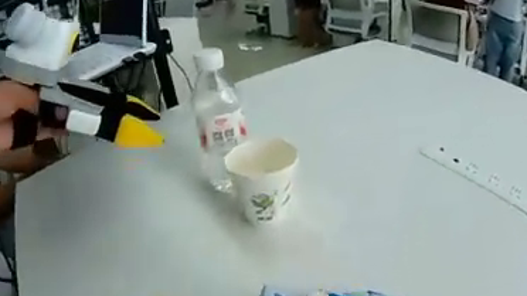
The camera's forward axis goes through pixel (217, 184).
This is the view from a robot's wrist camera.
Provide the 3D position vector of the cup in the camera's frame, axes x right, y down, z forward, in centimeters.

(3.1, 2.2, 29.1)

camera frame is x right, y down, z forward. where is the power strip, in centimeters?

(32.4, -2.0, 36.0)

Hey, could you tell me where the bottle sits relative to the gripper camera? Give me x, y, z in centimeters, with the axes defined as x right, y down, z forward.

(-1.0, -5.5, 31.6)

